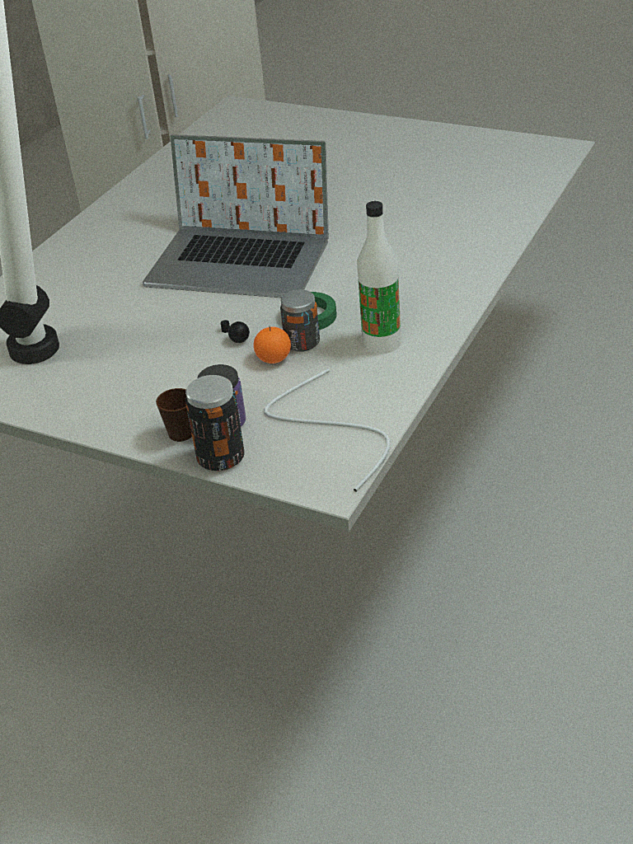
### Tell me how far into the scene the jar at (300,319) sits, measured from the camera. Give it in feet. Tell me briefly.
Roughly 7.2 feet from the viewpoint.

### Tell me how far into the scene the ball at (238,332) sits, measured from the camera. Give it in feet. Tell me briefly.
Roughly 7.4 feet from the viewpoint.

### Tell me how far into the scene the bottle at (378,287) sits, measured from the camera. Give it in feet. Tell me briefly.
Roughly 6.9 feet from the viewpoint.

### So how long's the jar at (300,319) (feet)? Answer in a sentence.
It's about 0.4 feet long.

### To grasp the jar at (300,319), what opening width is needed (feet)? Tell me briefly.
About 0.2 feet across.

